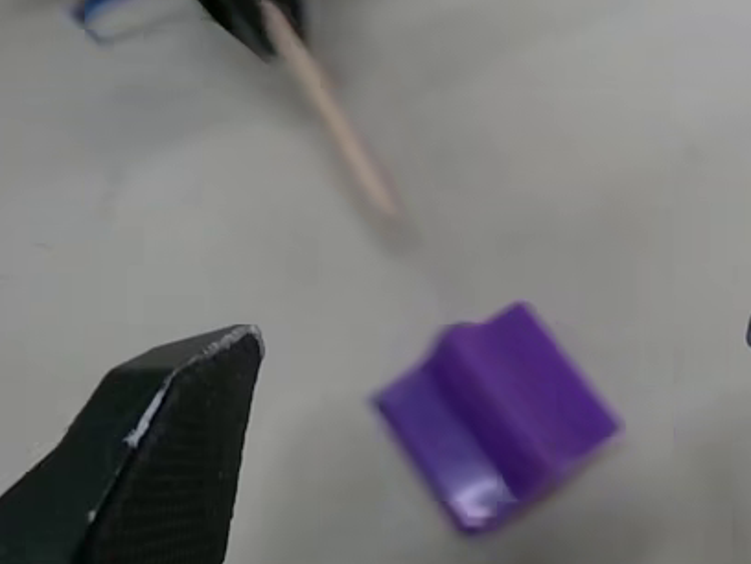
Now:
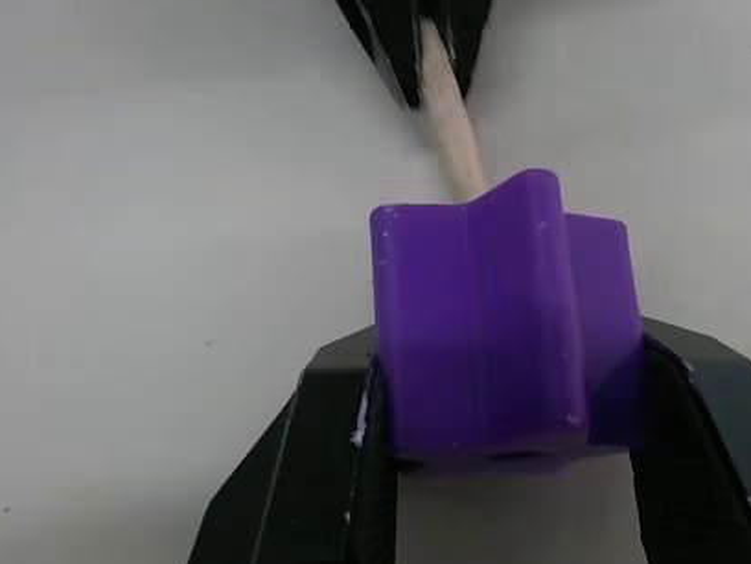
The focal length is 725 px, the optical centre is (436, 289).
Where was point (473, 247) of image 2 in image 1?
[506, 357]
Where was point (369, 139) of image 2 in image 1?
[402, 298]
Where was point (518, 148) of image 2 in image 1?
[509, 274]
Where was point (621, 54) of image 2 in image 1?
[560, 185]
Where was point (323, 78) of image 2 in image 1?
[357, 264]
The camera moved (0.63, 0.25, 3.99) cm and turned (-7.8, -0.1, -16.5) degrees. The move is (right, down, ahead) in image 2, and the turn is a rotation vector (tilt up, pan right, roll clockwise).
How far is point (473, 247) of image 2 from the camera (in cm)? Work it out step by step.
Same point in image 1: (506, 357)
Lens distortion: small
With the camera's turn undone = (506, 357) rotated by (7.8, 0.1, 16.5) degrees = (499, 277)
Disparity in y = 277 − 247 = 30 px
Pixels from centre = 277 − 289 = -12 px
Depth = (focal length × move down − pixels from centre × move ahead) / disparity = (725 × 0.25 − (-12) × 3.99) / 30 = (181.25 − (-47.88)) / 30 = 229.13 / 30 = 7.6 cm
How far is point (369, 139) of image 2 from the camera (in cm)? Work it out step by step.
Same point in image 1: (402, 298)
Lens distortion: small
With the camera's turn undone = (402, 298) rotated by (7.8, 0.1, 16.5) degrees = (416, 190)
Disparity in y = 190 − 139 = 51 px
Pixels from centre = 190 − 289 = -99 px
Depth = (focal length × move down − pixels from centre × move ahead) / disparity = (725 × 0.25 − (-99) × 3.99) / 51 = (181.25 − (-395.01)) / 51 = 576.26 / 51 = 11.3 cm
